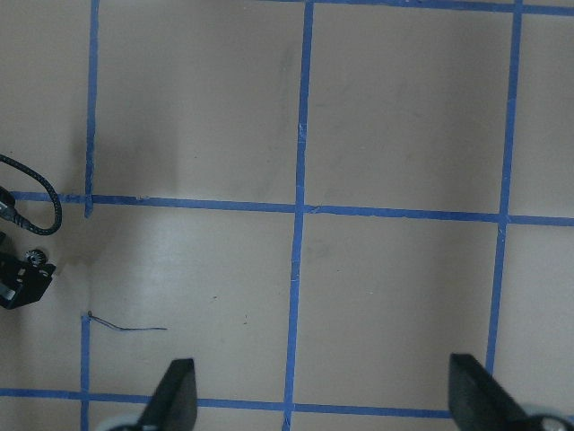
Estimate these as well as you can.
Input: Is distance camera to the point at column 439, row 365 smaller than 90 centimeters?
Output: Yes
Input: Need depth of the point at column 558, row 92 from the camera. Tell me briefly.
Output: Approximately 47.6 centimeters.
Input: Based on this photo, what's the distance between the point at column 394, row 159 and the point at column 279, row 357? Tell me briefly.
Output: Roughly 27.1 centimeters in a straight line.
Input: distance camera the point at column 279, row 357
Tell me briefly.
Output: I'd say 49.9 centimeters.
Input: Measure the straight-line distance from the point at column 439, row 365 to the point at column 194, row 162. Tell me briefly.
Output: About 37.8 centimeters, straight-line.
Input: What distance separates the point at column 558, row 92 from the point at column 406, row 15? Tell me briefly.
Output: About 19.5 centimeters.
